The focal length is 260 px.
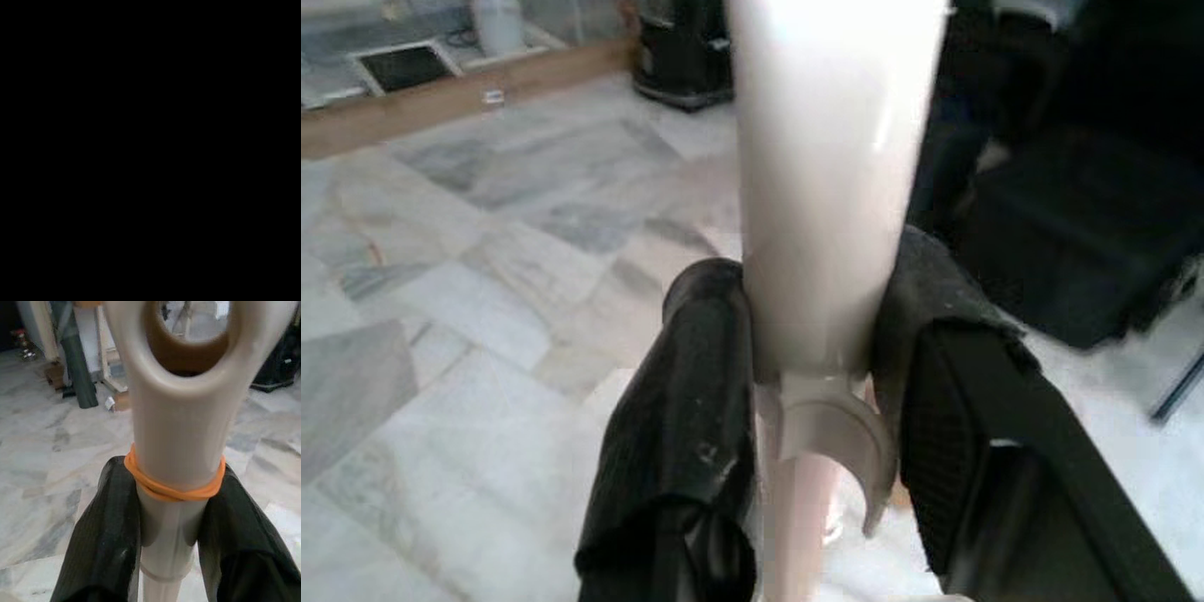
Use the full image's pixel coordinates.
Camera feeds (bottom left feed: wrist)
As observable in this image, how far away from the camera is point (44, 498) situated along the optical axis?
1.101 metres

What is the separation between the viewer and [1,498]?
1116mm

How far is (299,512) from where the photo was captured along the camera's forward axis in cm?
94.5

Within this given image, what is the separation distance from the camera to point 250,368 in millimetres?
70

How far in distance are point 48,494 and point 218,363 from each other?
1.167 meters

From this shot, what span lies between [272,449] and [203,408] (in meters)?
1.303

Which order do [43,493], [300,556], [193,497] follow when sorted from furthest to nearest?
[43,493] → [300,556] → [193,497]

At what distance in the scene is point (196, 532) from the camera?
8.2 centimetres

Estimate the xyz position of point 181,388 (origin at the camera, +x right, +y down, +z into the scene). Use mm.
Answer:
(8, -17, 70)

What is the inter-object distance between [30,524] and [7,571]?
0.186 m

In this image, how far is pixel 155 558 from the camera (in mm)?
89

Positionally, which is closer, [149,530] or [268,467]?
[149,530]

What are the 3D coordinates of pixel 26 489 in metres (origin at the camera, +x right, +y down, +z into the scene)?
(-0.560, 0.174, 1.151)

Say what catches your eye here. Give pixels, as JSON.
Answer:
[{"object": "broom handle", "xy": [181, 445]}]

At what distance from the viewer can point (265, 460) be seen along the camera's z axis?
118.1 cm

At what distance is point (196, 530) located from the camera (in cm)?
7.9

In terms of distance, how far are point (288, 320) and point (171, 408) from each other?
0.137 ft

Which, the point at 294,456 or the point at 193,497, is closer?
the point at 193,497
